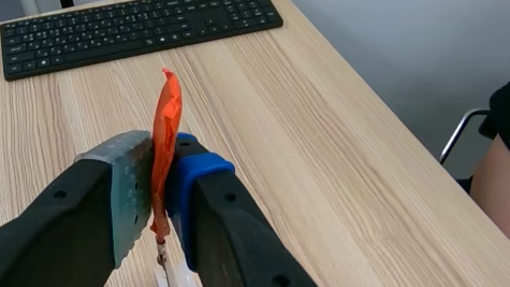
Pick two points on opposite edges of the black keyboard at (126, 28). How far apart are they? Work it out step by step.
True size ≈ 41.6 cm
Edges: (2, 53), (269, 0)
Size in pixels = √((269 − 2)² + (53 − 0)²) = 272 px
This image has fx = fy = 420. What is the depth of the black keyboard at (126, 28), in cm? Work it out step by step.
Distance from the camera = focal length × true size / size in pixels = 420 × 41.6 / 272 = 64.2 cm
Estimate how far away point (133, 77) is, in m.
0.588
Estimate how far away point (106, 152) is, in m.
0.106
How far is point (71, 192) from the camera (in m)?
0.088
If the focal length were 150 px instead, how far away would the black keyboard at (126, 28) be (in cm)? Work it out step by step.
Distance from the camera = focal length × true size / size in pixels = 150 × 41.6 / 272 = 22.9 cm
